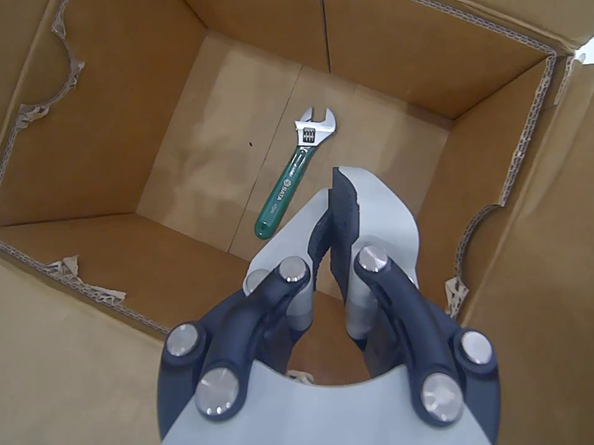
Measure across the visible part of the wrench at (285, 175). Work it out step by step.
Physical size ≈ 13.0 cm
Edges: (254, 228), (317, 122)
Size in the image = √((317 - 254)² + (228 - 122)²) = 123 px
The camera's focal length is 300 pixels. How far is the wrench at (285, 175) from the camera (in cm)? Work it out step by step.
Depth = focal length · physical size / size in the image = 300 · 13.0 / 123 = 31.7 cm
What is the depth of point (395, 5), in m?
0.174
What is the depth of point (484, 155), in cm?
21.2
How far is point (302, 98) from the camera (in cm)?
31.7
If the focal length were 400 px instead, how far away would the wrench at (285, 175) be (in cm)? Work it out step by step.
Depth = focal length · physical size / size in the image = 400 · 13.0 / 123 = 42.3 cm
